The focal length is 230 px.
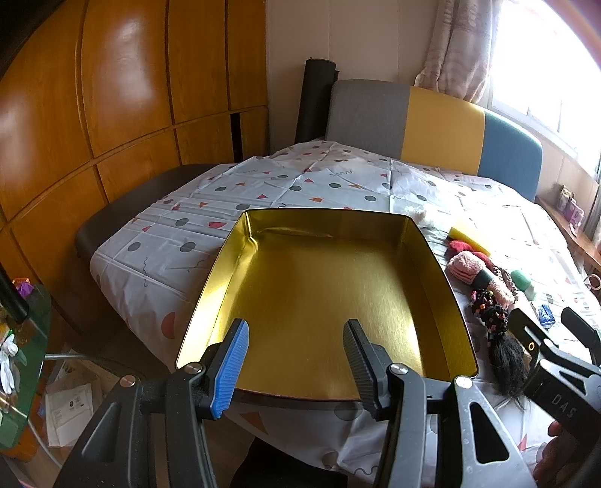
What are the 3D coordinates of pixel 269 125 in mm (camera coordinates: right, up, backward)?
(-177, 922, -1365)

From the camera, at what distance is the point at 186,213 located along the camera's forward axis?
18.59 inches

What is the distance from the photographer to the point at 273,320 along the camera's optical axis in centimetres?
26.5

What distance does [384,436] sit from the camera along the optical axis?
16.1cm

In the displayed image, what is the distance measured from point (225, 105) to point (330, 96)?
0.552 metres

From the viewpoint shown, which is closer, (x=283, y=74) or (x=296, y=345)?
(x=296, y=345)

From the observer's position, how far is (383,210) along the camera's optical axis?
459 mm

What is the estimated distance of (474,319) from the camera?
247 mm

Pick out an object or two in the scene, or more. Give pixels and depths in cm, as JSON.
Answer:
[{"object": "empty gold tray", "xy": [323, 285], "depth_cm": 30.4}]

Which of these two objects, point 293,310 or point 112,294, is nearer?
point 293,310

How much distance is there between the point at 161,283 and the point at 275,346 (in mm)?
207

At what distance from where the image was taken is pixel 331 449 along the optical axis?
6.32 inches

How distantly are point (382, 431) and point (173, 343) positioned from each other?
0.825 ft

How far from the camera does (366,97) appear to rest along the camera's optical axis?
2.779 ft

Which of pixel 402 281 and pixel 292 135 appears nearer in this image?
pixel 402 281

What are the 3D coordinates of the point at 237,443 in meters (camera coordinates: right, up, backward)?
(-0.177, -0.556, -0.532)

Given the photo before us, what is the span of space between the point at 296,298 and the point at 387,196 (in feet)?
1.218

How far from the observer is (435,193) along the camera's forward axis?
56.6cm
